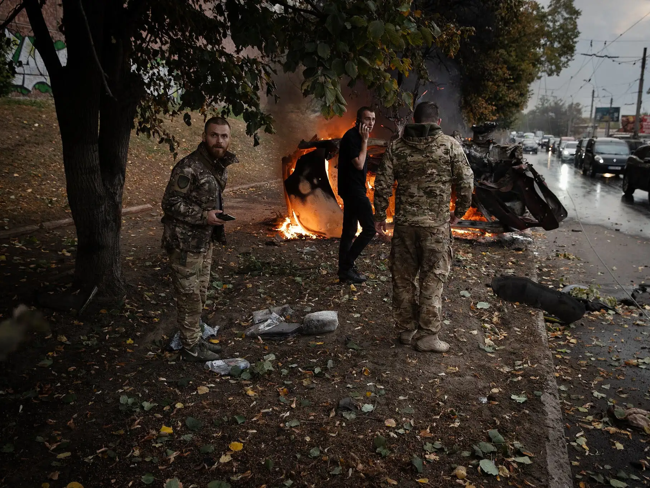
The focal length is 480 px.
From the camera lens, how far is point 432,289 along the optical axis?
4.31 metres

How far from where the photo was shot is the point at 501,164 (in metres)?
9.28

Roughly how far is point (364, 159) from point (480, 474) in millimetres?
3814

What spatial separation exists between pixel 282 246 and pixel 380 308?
10.1ft

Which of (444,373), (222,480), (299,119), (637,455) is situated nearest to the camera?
(222,480)

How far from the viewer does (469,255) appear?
8.14 m

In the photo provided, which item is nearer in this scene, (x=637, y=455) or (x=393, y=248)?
(x=637, y=455)

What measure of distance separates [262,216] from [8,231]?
16.0ft

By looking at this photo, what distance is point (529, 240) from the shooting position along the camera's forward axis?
31.8ft

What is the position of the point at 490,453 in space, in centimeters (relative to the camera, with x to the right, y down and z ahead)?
(108, 137, 316)

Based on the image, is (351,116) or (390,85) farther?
(351,116)

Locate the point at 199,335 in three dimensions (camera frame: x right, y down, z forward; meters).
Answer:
(-1.11, 0.81, 4.26)

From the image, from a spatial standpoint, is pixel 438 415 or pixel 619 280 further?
pixel 619 280

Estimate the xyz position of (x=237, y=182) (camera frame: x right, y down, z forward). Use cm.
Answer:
(-291, -206, 1612)

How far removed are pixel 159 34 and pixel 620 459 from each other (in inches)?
257

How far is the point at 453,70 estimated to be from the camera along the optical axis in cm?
1869

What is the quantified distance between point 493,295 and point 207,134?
4180mm

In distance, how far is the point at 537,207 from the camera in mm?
8562

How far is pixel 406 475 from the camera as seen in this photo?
9.69 feet

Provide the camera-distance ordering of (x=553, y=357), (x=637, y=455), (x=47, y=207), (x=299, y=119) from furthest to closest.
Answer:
(x=299, y=119) > (x=47, y=207) > (x=553, y=357) > (x=637, y=455)

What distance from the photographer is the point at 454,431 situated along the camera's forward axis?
11.1ft

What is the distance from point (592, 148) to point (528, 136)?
127ft

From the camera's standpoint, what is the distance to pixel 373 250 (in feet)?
25.7
